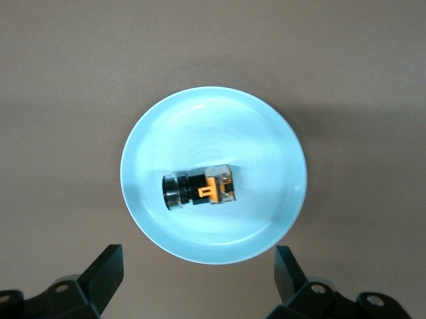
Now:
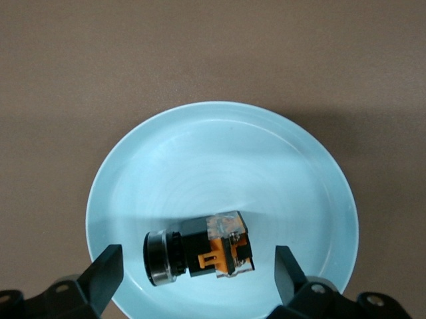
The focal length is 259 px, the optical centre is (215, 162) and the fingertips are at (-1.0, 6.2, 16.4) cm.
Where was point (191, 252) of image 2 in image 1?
[193, 187]
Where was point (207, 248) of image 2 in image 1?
[204, 184]
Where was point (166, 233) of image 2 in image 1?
[177, 176]
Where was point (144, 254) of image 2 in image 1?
[162, 188]
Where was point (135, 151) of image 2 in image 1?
[156, 119]
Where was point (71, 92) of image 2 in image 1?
[110, 76]
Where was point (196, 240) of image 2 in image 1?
[197, 179]
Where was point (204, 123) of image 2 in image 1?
[206, 102]
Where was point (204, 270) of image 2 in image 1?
[202, 199]
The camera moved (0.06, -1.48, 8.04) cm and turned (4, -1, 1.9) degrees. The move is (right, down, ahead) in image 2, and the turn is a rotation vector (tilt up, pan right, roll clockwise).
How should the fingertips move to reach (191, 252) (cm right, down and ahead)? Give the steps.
Same point in image 1: (193, 187)
Lens distortion: small
Without the rotation = (193, 187) rotated by (-4, 1, -1.9) degrees = (199, 206)
Parallax in y = 206 - 252 = -46 px
Pixels from centre = 206 - 162 = 44 px
Depth = (focal length × move down - pixels from centre × move ahead) / parallax = (259 × (-1.48) - 44 × 8.04) / (-46) = (-383.32 - 353.76) / (-46) = -737.08 / (-46) = 16.0 cm
Right of the camera = (x - centre x) × depth / focal length = (191 - 215) × 16.0 / 259 = -1.5 cm
Down from the camera = (y - centre y) × depth / focal length = (252 - 162) × 16.0 / 259 = 5.6 cm
From the fingertips = (right, down, depth) - fingertips = (-1.5, 5.6, 16.0) - (-1.0, 6.2, 16.4) = (-0.5, -0.6, -0.4) cm
Would closing now pinch that exact spot? yes
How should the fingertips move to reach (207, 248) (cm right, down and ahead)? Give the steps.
Same point in image 1: (204, 184)
Lens distortion: small
Without the rotation = (204, 184) rotated by (-4, 1, -1.9) degrees = (209, 203)
Parallax in y = 203 - 248 = -45 px
Pixels from centre = 203 - 162 = 41 px
Depth = (focal length × move down - pixels from centre × move ahead) / parallax = (259 × (-1.48) - 41 × 8.04) / (-45) = (-383.32 - 329.64) / (-45) = -712.96 / (-45) = 15.8 cm
Right of the camera = (x - centre x) × depth / focal length = (207 - 215) × 15.8 / 259 = -0.5 cm
Down from the camera = (y - centre y) × depth / focal length = (248 - 162) × 15.8 / 259 = 5.2 cm
From the fingertips = (right, down, depth) - fingertips = (-0.5, 5.2, 15.8) - (-1.0, 6.2, 16.4) = (0.5, -1.0, -0.6) cm
Would closing now pinch that exact spot? yes
